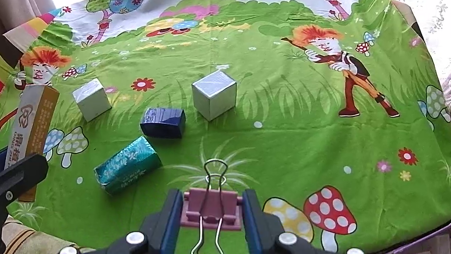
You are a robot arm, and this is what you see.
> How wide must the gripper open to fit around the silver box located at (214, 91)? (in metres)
0.059 metres
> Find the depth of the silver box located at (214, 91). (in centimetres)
25.9 centimetres
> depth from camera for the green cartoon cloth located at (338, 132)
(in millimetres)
259 millimetres
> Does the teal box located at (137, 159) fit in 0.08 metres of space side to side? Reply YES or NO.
YES
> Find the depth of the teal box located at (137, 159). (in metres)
0.231 metres
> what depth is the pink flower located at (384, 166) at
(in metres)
0.223 metres
